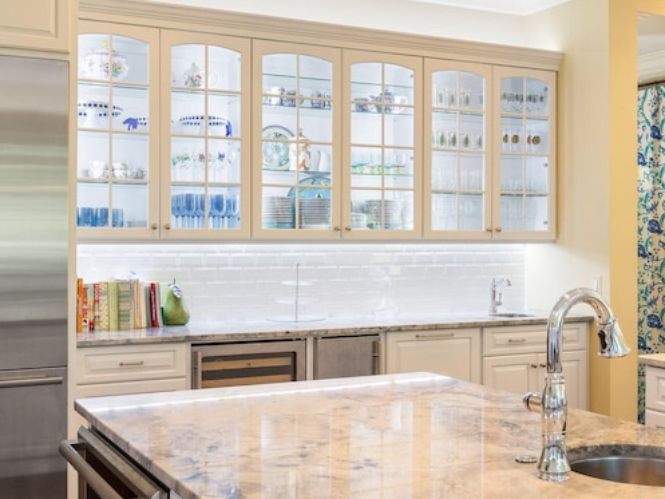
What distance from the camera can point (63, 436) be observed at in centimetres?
349

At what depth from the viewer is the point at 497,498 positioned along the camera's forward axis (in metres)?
1.45

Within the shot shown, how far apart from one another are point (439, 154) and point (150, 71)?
178 cm

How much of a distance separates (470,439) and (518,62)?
3.84 metres

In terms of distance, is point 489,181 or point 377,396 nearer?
point 377,396

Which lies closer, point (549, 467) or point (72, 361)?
point (549, 467)

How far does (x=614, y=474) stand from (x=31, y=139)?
260 cm

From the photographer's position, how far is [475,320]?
15.7ft

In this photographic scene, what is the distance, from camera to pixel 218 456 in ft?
5.66

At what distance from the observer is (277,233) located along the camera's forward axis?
4.57m

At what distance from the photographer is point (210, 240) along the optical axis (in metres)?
4.43

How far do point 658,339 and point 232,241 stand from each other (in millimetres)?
3594

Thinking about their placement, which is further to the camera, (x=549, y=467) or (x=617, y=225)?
(x=617, y=225)

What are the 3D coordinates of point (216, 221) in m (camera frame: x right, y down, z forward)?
(-0.60, -0.15, 4.43)

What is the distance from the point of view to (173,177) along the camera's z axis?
14.2 ft

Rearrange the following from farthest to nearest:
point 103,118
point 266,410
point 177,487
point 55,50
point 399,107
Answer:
point 399,107, point 103,118, point 55,50, point 266,410, point 177,487

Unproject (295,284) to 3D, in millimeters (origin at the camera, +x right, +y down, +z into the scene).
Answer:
(-217, 202, 4960)

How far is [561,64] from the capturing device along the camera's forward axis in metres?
5.39

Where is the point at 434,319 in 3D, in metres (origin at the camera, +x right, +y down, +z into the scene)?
(0.58, 0.40, 4.88)

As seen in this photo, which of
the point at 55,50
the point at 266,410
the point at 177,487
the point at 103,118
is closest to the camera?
the point at 177,487

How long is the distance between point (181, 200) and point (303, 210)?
686 mm

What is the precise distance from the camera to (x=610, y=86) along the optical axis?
5.01 m

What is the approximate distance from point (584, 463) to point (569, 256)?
3.65 metres
